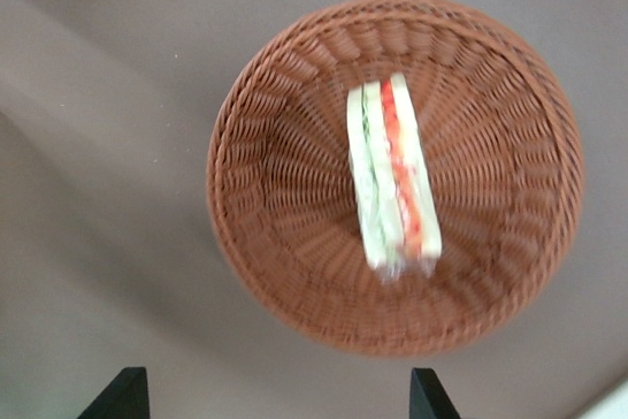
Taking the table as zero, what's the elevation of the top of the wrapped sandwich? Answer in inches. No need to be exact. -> about 5 in
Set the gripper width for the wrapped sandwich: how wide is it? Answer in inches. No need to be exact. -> about 2 in
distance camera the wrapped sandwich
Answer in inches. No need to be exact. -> about 11 in
